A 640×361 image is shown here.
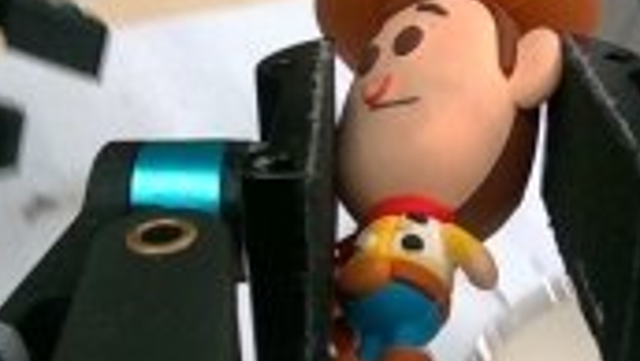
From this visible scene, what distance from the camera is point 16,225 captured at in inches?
15.08

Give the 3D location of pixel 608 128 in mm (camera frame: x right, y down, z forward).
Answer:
(33, -6, 89)

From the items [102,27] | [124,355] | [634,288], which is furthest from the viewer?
[102,27]

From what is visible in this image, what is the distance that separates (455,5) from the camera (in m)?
0.11

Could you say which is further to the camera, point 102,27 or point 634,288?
point 102,27

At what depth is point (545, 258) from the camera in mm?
379

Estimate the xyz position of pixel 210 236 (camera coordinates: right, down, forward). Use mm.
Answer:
(-10, 5, 73)

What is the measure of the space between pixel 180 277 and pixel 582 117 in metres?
0.06

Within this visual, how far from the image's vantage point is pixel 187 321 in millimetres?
62

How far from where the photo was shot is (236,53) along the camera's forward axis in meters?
0.50

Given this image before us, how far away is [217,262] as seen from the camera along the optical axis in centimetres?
6.9

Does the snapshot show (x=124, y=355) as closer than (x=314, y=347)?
Yes

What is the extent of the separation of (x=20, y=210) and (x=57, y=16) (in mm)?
113

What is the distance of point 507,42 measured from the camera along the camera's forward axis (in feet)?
0.37

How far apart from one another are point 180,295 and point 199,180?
0.075 ft

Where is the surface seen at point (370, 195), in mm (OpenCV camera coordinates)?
(6, 2, 100)

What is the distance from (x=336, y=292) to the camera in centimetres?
9.3

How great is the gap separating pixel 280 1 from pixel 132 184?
0.48 meters

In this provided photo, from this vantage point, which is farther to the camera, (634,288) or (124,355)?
(634,288)

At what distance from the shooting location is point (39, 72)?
0.47 metres

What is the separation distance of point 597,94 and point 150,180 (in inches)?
2.04

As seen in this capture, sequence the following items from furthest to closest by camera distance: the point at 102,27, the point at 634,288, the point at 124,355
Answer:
the point at 102,27 > the point at 634,288 > the point at 124,355
